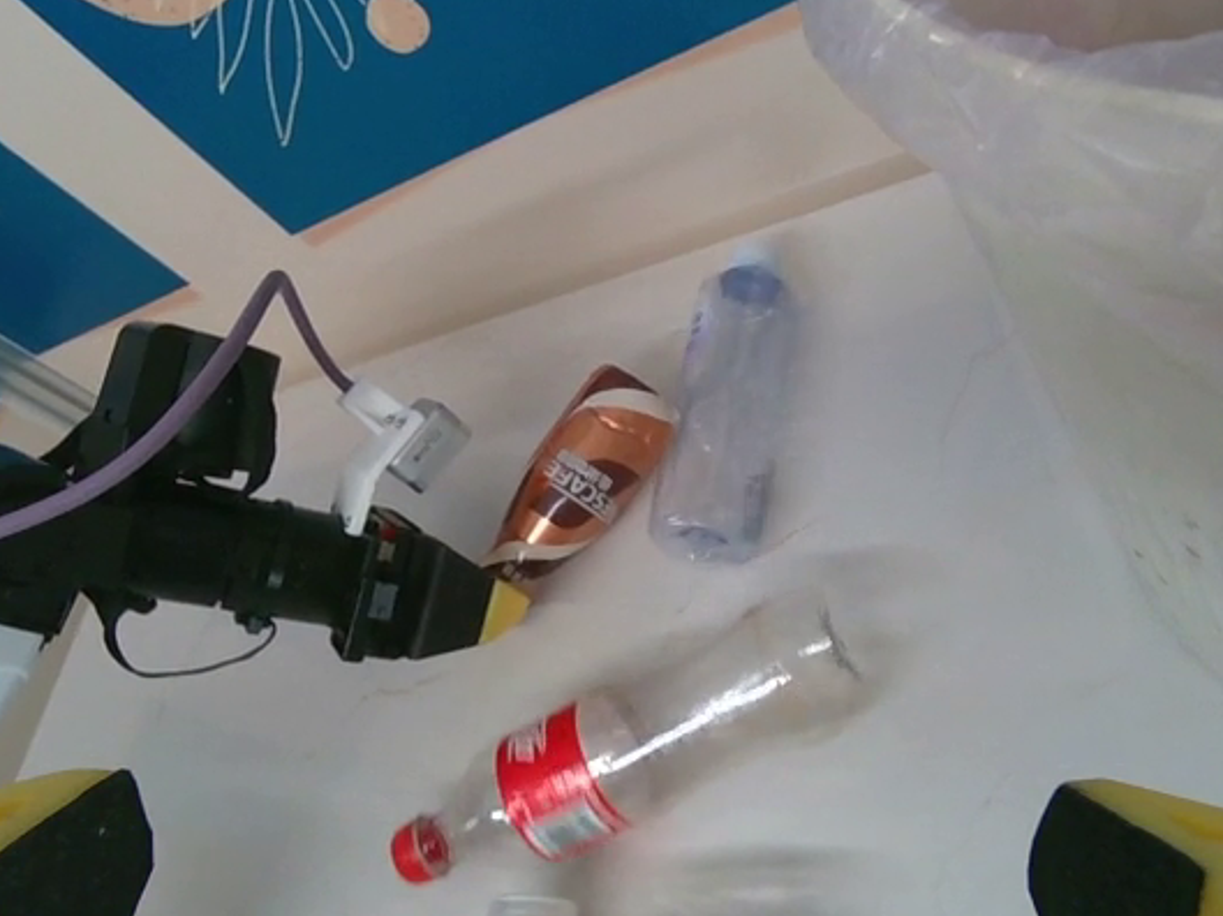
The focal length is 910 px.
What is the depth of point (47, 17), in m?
0.516
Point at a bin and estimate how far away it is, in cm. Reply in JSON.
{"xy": [1113, 93], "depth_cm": 11.0}
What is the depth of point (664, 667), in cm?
45.9
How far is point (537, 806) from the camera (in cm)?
38.6
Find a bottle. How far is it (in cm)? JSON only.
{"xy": [576, 776], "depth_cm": 38.2}
